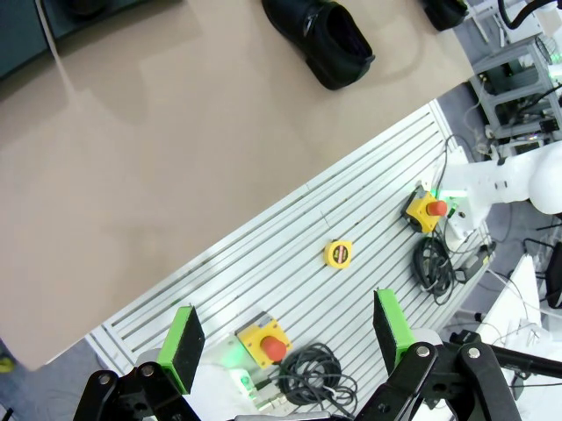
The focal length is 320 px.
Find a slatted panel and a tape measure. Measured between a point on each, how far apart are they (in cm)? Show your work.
Slatted panel: pixel (290, 238), depth ≈ 63.8 cm
Tape measure: pixel (338, 253), depth ≈ 65.9 cm
Difference across the image ≈ 10.7 cm
Depth difference = 65.9 − 63.8 = 2.1 cm
Straight-line distance = √(difference across the image² + depth difference²) = √(10.7² + 2.1²) = 10.9 cm
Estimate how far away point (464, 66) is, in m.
0.713
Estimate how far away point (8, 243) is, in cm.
31.6
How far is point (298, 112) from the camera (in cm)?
49.8
